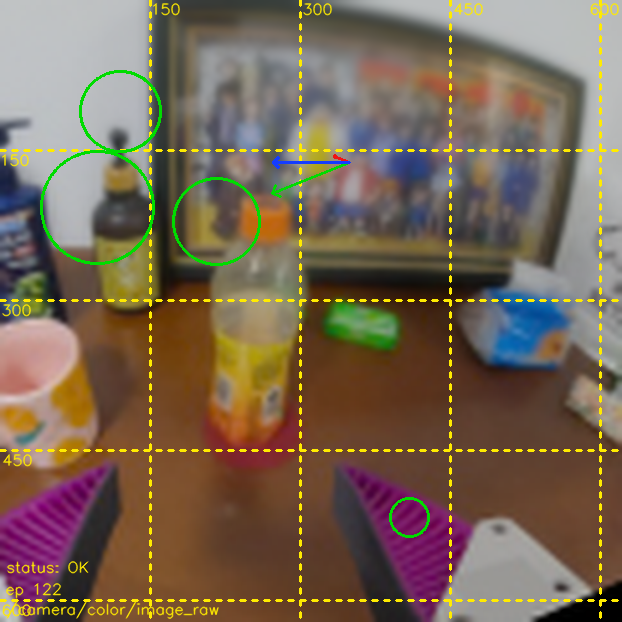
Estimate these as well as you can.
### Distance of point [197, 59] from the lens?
Roughly 0.439 m from the viewpoint.

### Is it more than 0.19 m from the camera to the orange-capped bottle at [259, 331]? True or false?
true

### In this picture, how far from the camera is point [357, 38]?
Estimated at 0.461 m.

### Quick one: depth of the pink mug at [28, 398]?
0.262 m, roughly.

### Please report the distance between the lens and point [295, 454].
Around 0.384 m.

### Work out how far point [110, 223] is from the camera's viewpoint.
Maybe 0.414 m.

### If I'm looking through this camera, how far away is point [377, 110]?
Estimated at 0.511 m.

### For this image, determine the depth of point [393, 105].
Point [393, 105] sits about 0.512 m away.

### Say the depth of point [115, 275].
Roughly 0.445 m.

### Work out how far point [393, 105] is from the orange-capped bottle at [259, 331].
The distance is about 0.377 m.

